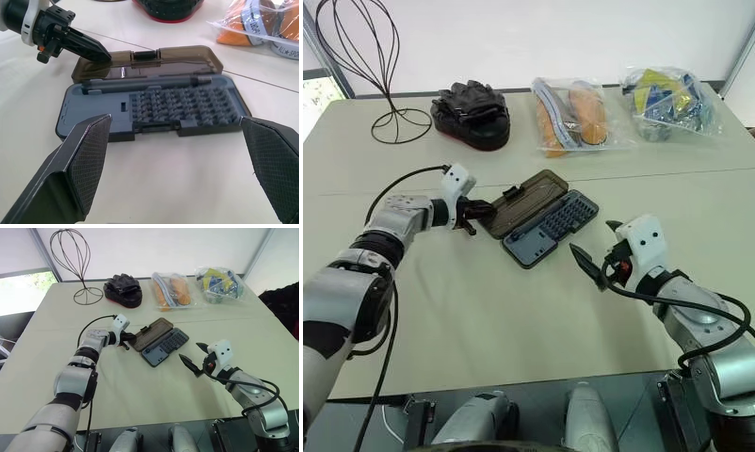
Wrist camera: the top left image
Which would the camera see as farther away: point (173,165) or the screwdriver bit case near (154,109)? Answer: the screwdriver bit case near (154,109)
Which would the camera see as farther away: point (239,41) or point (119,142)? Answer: point (239,41)
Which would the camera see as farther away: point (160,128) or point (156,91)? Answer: point (156,91)
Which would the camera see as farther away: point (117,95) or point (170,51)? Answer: point (170,51)
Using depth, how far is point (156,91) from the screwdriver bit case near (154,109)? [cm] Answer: roughly 3.1 cm
